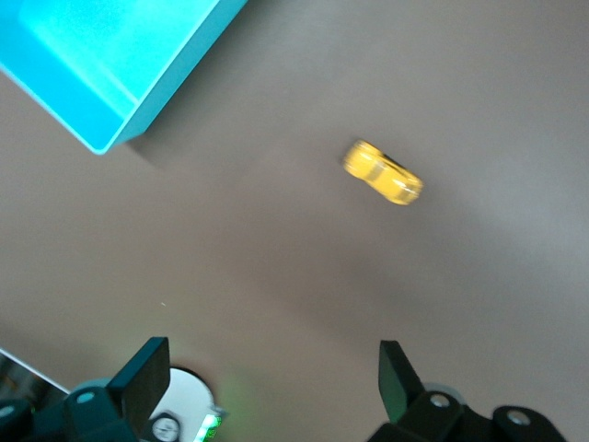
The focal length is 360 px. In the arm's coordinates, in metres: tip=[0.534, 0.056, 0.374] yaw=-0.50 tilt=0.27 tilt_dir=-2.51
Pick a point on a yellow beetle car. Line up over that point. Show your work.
Yellow beetle car: pixel (366, 163)
Going straight down, the gripper lands at: (320, 181)
Gap right in the picture ≈ 0.064 m
Gap up in the picture ≈ 0.031 m
Picture right, in the arm's axes = (cos(yaw), sin(yaw)) = (cos(-0.50), sin(-0.50)) = (0.878, -0.479)
Picture up, in the arm's axes = (-sin(yaw), cos(yaw)) = (0.479, 0.878)
Move = gap right · picture right + gap up · picture up = 0.064 · (0.878, -0.479) + 0.031 · (0.479, 0.878) = (0.071, -0.003) m
New position = tip + move = (0.534, 0.056) + (0.071, -0.003) = (0.605, 0.053) m
Distance to move = √(0.071² + (-0.003)²) = 0.071 m
Already lined up (within 0.02 m)? 0.071 ≥ 0.02, so no
